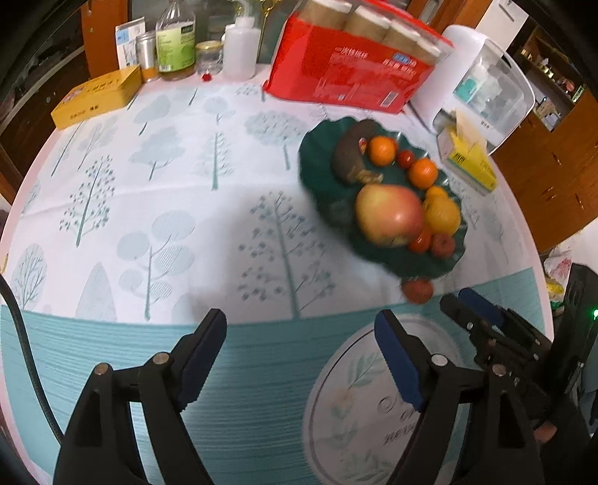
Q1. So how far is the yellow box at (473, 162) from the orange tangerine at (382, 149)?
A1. 232 millimeters.

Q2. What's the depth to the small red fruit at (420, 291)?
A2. 194 millimeters.

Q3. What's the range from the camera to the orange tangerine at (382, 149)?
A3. 252 millimeters.

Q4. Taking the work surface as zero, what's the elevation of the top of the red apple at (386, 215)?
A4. 65 millimeters.

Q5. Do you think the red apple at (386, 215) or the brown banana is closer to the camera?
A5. The red apple.

